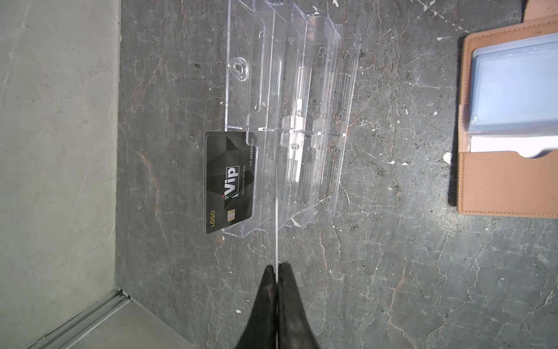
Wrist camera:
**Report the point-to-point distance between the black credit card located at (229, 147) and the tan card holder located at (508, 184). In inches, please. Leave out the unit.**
10

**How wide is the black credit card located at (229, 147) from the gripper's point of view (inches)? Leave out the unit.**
2

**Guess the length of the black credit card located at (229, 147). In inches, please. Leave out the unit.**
3

